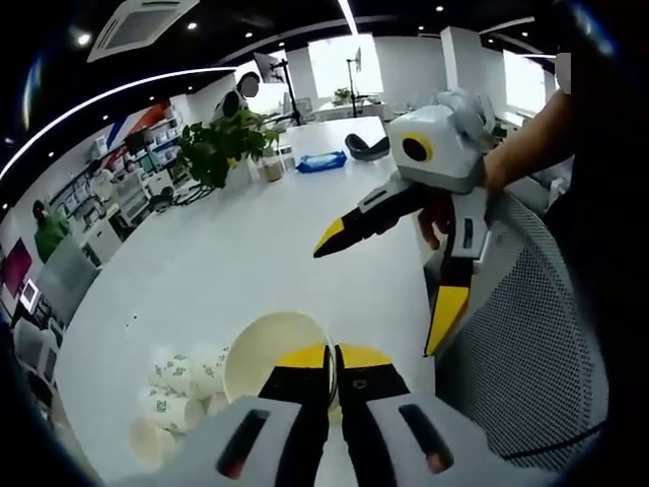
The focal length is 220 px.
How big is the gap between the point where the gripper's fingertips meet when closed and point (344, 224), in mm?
121

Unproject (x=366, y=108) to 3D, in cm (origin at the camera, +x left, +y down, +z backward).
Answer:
(-54.8, -200.2, -270.8)

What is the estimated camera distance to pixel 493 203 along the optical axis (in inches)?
8.12

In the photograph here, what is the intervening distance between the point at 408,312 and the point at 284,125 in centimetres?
234.2

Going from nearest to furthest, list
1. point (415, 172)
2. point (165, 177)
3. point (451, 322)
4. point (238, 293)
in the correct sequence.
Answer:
point (451, 322), point (415, 172), point (238, 293), point (165, 177)

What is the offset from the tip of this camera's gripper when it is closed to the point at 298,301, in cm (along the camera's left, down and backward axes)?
(4.5, 4.0, -19.5)

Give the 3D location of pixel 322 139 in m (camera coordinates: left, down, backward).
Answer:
(0.037, -0.567, -1.084)

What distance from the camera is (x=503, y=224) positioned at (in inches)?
7.83

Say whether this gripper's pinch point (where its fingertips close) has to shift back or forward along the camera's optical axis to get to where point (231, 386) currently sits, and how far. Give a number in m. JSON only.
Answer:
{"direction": "back", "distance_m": 0.030}

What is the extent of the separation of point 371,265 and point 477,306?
186mm

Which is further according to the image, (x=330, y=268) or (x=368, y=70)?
(x=368, y=70)

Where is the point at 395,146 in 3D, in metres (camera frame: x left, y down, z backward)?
(-0.057, -0.083, -0.165)

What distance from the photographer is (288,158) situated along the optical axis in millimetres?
752

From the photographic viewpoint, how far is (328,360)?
0.090 m

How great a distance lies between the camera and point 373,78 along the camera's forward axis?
3935mm

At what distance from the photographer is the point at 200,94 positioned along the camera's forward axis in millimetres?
4316

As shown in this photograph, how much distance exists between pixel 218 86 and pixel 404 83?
492.7cm

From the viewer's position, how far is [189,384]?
0.174m

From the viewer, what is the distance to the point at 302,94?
14.636 feet

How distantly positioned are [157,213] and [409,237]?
1.099m

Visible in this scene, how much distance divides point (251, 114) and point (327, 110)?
2.974 meters

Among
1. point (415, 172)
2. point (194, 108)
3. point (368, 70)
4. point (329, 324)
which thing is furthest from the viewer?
point (194, 108)

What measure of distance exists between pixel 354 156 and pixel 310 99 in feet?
16.154

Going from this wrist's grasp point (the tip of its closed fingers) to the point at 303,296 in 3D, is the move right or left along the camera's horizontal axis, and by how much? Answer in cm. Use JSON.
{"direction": "left", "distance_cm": 3.8}

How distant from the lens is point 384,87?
404.2 cm

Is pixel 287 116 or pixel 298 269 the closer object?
pixel 298 269

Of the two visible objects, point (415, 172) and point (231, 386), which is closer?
point (231, 386)
